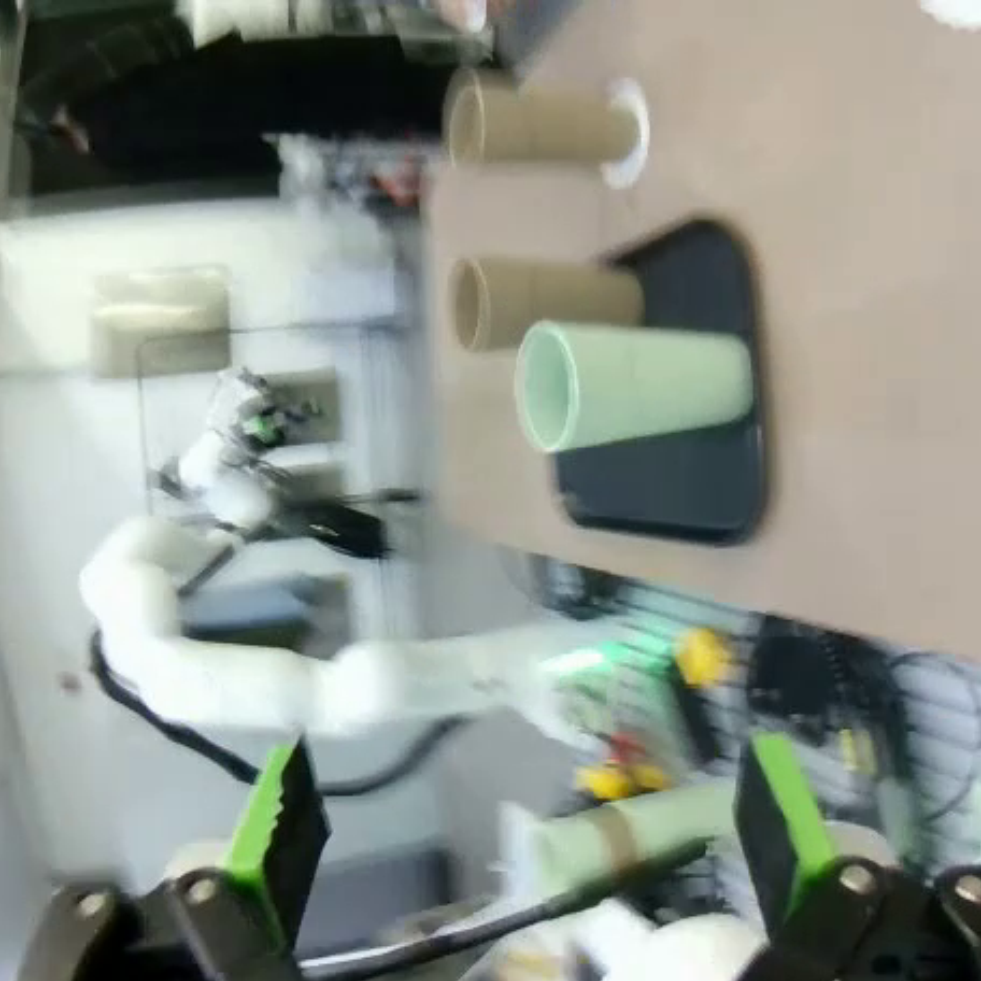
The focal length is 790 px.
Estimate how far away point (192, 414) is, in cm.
388.4
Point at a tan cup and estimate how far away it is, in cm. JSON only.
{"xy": [500, 295], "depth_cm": 60.8}
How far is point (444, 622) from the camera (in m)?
3.795
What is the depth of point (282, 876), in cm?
11.1
